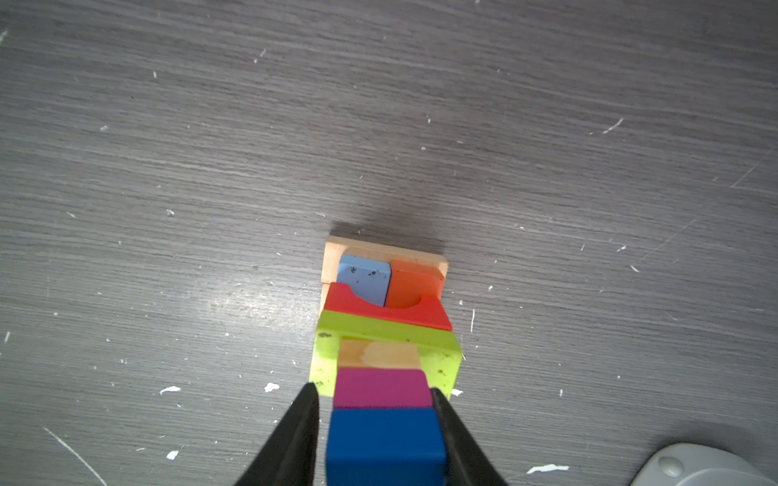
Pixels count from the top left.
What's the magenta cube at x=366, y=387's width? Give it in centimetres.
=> 1.3 centimetres.
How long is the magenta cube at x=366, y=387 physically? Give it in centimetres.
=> 2.9 centimetres.
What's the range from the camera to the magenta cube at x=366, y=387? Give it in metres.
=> 0.084 metres.
